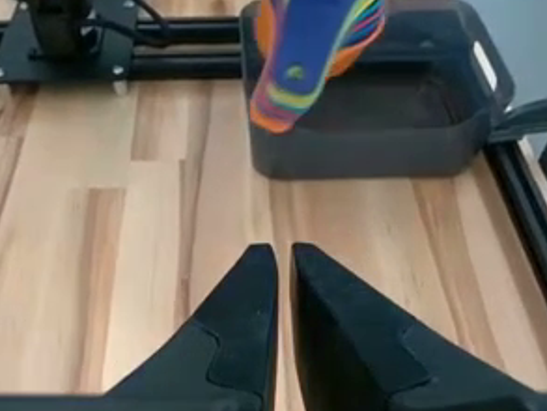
The distance between the lens and the point at (x=546, y=327) is 42 centimetres.
From the viewpoint of this photo, the point at (x=335, y=174) is 48 centimetres away.
Measured from the camera, the point at (x=167, y=36) is 57 centimetres away.
From where the picture was taken, the point at (x=154, y=258) is about 43 centimetres away.
From where the picture was taken, the point at (x=10, y=23) is about 55 centimetres away.
The distance from the camera to the point at (x=516, y=318) is 42 centimetres.
